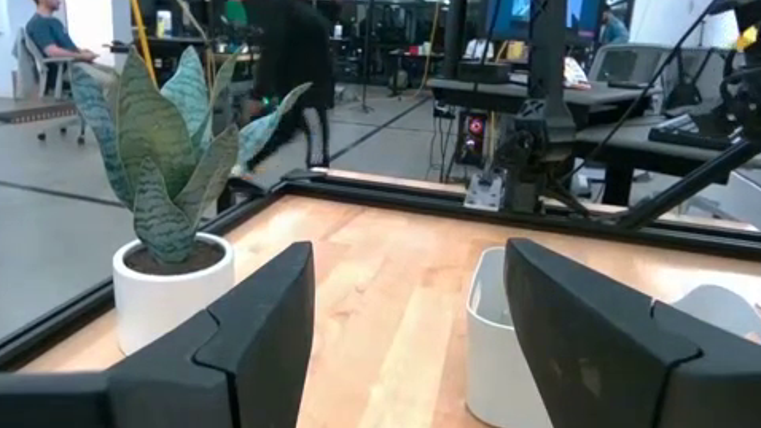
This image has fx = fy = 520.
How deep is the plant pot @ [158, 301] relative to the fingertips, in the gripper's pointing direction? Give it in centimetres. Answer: 22.6 cm
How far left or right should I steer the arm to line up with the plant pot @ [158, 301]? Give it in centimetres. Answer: 16.0 cm left
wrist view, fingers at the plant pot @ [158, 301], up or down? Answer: down
